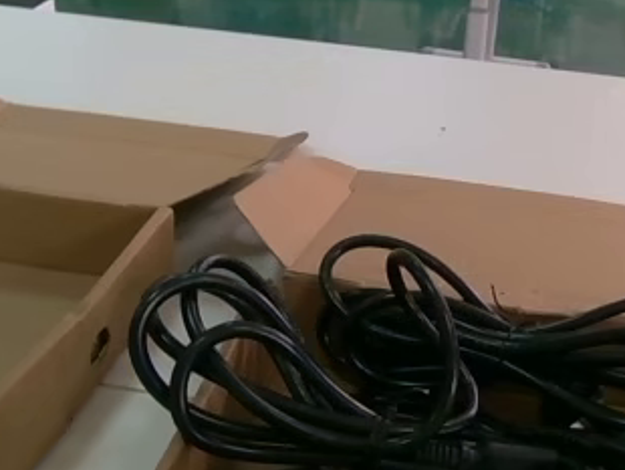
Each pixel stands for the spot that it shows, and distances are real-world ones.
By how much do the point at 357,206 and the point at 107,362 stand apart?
175 millimetres

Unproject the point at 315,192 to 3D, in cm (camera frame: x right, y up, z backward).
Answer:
(0.3, 2.7, -50.7)

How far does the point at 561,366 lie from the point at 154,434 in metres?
0.195

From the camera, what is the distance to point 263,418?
31.2cm

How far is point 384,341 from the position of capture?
370 mm

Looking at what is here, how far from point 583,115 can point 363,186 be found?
35.6 centimetres

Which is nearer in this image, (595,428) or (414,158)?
(595,428)

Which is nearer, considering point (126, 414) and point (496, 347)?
point (496, 347)

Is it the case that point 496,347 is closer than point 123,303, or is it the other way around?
point 496,347

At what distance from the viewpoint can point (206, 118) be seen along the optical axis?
0.761 metres

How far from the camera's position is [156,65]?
2.910 feet

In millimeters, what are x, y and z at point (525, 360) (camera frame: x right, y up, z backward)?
(95, -56, -348)

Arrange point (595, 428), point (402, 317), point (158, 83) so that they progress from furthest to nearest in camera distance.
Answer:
1. point (158, 83)
2. point (402, 317)
3. point (595, 428)

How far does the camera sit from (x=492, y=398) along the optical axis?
1.171 feet

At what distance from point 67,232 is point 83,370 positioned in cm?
12.7

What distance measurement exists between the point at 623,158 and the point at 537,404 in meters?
0.417

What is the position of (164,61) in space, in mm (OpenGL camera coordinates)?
(-160, 192, -902)

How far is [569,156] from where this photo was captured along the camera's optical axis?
697 mm

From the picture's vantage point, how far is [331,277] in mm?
403

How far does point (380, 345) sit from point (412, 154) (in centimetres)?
34.5

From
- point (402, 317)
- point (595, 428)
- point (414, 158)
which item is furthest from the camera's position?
point (414, 158)

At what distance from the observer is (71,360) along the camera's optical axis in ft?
1.236

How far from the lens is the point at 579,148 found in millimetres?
713
